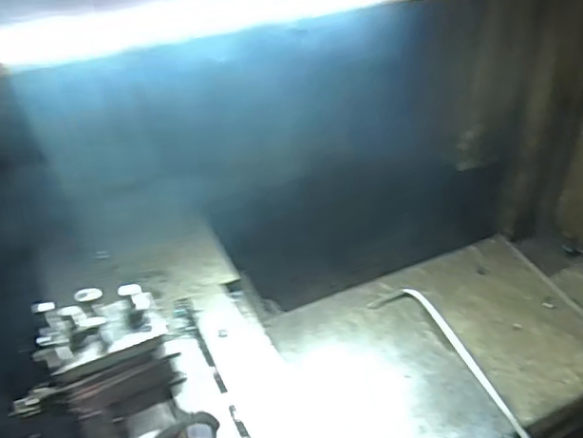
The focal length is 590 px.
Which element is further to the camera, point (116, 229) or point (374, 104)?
point (374, 104)

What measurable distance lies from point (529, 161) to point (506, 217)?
125 millimetres

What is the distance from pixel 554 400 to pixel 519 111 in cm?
46.7

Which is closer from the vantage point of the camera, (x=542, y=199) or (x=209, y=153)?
(x=209, y=153)

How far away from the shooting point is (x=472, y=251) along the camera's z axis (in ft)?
2.93

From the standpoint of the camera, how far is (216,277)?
74.2cm

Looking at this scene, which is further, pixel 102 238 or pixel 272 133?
pixel 272 133

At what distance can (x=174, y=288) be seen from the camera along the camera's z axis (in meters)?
0.73

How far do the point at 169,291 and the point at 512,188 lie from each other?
633mm

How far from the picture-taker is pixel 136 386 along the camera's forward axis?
59.1cm

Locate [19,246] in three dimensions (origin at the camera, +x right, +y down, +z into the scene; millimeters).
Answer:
(-311, 35, 743)

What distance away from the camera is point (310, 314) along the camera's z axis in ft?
2.62

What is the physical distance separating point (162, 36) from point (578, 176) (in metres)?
0.72

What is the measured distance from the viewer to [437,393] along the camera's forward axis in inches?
26.94

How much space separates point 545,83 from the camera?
0.89 metres

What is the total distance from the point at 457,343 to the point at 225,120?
1.452 ft

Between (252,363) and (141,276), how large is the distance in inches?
7.12

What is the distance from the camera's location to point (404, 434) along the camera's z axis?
0.64 meters

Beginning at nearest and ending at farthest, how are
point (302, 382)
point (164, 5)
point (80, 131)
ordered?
1. point (164, 5)
2. point (302, 382)
3. point (80, 131)

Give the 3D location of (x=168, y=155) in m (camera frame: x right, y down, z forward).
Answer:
(-0.164, -0.085, 0.853)

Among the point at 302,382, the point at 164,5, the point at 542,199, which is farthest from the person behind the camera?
the point at 542,199

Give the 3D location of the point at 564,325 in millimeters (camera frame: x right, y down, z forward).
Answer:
(380, 148, 774)

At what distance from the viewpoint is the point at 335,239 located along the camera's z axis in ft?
3.82
